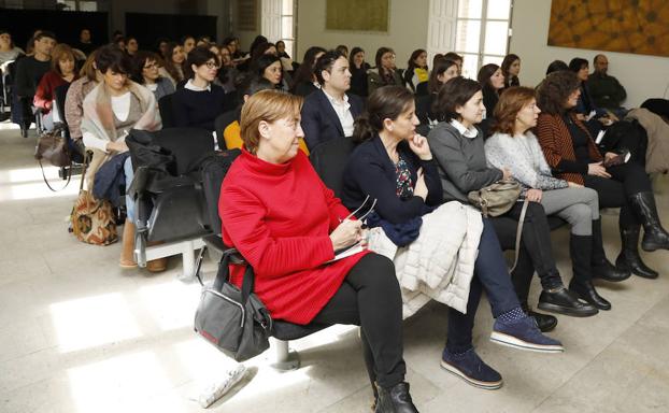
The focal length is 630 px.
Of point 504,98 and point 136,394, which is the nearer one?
point 136,394

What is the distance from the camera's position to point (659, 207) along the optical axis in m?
5.16

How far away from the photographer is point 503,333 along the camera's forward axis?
235cm

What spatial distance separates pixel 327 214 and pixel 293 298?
36 cm

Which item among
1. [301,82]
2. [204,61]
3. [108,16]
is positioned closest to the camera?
[204,61]

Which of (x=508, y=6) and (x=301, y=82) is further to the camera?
(x=508, y=6)

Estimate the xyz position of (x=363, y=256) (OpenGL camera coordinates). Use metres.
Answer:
(0.10, -0.17, -2.13)

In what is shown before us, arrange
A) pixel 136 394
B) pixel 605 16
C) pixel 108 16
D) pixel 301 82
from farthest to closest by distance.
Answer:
pixel 108 16 > pixel 605 16 > pixel 301 82 > pixel 136 394

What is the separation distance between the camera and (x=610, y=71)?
796 centimetres

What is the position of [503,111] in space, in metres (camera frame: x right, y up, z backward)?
(0.88, 0.50, -3.28)

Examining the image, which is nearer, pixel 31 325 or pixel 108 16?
pixel 31 325

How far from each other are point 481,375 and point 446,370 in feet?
0.52

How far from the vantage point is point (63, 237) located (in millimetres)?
4043

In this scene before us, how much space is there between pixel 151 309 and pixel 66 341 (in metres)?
0.44

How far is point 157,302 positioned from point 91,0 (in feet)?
44.0

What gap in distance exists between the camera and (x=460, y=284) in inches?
92.5

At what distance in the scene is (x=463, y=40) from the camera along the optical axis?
377 inches

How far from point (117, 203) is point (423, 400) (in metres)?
2.17

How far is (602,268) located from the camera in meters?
3.46

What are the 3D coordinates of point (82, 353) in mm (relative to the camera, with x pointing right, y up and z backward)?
(-1056, -615, -2631)

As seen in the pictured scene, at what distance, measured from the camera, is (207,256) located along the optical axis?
3775 mm

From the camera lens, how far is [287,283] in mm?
2053

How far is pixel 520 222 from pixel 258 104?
138cm
